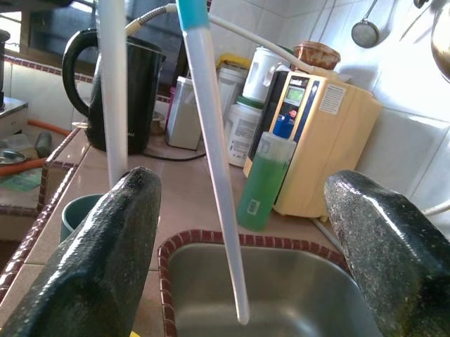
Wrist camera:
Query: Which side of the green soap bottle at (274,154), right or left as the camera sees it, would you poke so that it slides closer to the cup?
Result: right
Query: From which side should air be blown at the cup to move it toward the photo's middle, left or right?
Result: left
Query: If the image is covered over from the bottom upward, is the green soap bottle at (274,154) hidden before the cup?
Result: no
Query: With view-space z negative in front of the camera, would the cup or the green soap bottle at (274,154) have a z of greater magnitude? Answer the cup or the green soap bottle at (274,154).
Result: the green soap bottle
